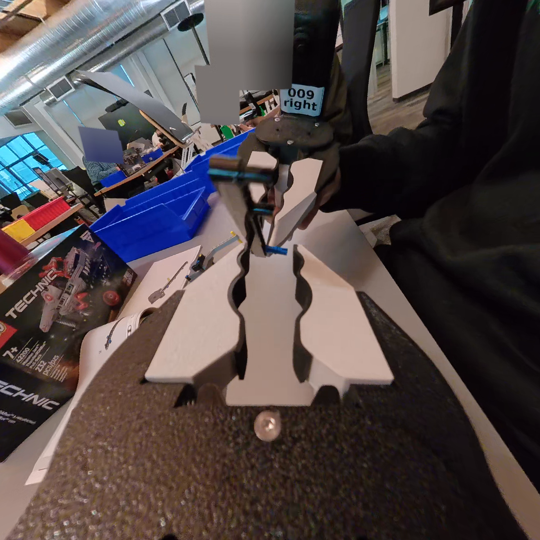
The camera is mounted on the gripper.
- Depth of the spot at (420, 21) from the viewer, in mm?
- 2708 millimeters
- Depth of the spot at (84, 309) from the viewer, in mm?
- 355 millimeters
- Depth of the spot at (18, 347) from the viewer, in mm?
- 263 millimeters
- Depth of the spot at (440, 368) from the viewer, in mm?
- 169 millimeters
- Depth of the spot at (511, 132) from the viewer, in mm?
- 174 millimeters
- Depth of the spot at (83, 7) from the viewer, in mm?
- 3910 millimeters
